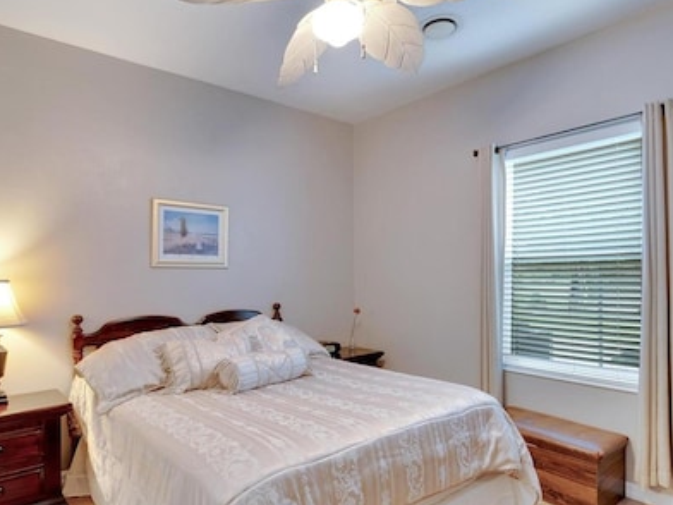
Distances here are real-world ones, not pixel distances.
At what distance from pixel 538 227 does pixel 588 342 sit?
82 cm

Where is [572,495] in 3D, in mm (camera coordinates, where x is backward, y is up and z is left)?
(-2535, -1367, -1318)

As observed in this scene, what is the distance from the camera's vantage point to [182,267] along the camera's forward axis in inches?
132

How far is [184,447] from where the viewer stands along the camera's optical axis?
5.49ft

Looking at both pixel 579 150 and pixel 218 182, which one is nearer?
pixel 579 150

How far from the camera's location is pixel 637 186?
273cm

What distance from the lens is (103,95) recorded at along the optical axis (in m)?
3.05

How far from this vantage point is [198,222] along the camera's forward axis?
3432 millimetres

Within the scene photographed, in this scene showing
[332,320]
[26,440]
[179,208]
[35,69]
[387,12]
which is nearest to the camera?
[387,12]

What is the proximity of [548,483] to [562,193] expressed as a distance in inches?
71.5

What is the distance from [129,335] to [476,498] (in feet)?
7.60

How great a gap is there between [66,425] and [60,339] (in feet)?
1.78

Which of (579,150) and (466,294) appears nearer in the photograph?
(579,150)

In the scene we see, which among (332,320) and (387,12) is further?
(332,320)

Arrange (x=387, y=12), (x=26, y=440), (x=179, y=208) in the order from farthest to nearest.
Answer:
1. (x=179, y=208)
2. (x=26, y=440)
3. (x=387, y=12)

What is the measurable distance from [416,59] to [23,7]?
7.15 ft

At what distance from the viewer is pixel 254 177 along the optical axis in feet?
12.4

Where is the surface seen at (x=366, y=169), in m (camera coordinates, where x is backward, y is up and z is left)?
(-4.44, 0.80, -0.28)

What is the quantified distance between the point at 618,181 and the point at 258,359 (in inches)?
94.8

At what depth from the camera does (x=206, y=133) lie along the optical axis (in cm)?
352

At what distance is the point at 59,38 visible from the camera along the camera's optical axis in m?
2.86

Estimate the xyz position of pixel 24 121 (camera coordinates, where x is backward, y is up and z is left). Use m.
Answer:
(-2.75, 0.80, 1.90)

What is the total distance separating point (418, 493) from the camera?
5.85 ft
